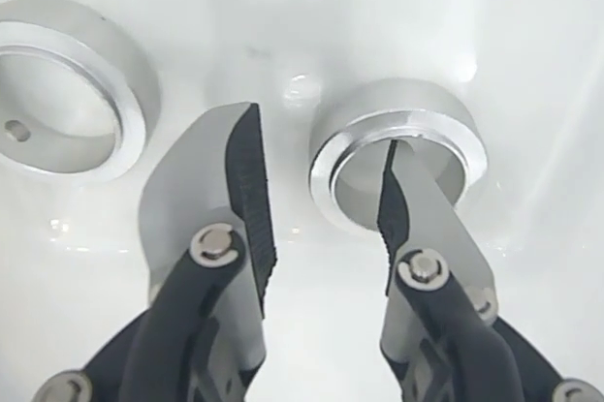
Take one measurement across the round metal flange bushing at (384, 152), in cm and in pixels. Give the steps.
Physical size: about 4.5 cm
Endpoints: (310, 178), (473, 123)
Apparent size = sqrt((473 - 310)^2 + (178 - 123)^2) = 172 px
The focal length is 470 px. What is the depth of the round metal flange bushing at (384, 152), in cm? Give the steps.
Distance = focal length * physical size / apparent size = 470 * 4.5 / 172 = 12.3 cm
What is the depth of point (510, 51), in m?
0.119
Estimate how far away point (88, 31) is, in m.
0.105
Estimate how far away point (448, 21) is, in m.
0.114
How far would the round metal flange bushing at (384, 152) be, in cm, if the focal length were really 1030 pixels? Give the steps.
Distance = focal length * physical size / apparent size = 1030 * 4.5 / 172 = 26.9 cm
